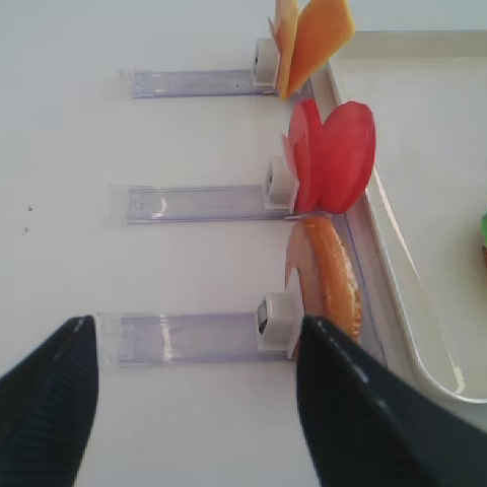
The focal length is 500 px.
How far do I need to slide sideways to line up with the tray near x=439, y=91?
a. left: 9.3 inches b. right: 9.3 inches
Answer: b
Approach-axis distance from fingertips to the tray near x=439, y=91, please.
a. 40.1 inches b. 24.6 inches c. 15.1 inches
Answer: c
